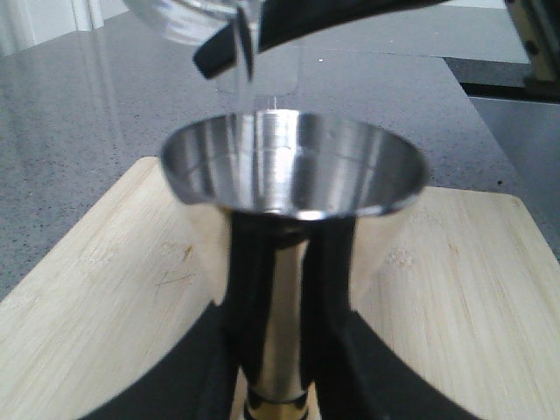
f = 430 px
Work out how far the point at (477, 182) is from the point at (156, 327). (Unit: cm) roughly 27.7 centimetres
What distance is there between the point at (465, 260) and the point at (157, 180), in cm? The distance is about 20.2 centimetres.
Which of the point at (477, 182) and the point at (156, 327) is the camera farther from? It's the point at (477, 182).
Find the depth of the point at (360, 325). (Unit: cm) Close to 8.6 centimetres.
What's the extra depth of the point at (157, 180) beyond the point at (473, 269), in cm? The point at (157, 180) is 6.7 centimetres farther back.
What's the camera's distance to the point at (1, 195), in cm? Somewhere near 30.9 centimetres.
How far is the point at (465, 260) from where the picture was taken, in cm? Depth: 23.9 centimetres.
